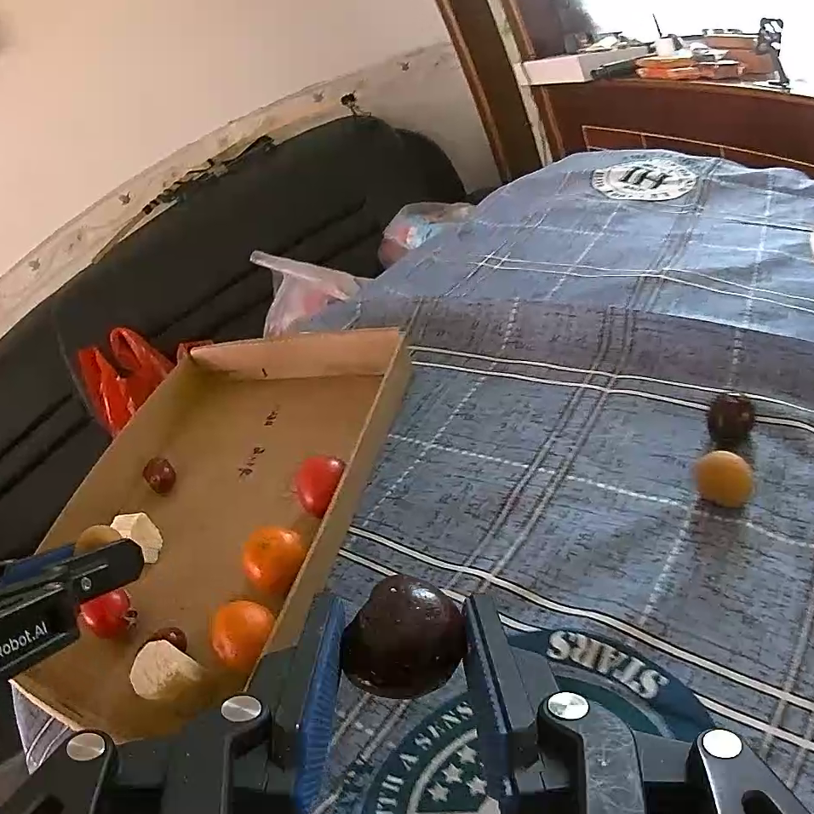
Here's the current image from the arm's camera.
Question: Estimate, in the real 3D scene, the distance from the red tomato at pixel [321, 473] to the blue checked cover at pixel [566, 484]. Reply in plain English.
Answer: Estimated: 12.9 centimeters.

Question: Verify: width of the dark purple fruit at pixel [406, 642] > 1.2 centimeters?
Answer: Yes.

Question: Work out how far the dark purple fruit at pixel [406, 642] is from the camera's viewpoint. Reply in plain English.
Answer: Approximately 10.6 centimeters.

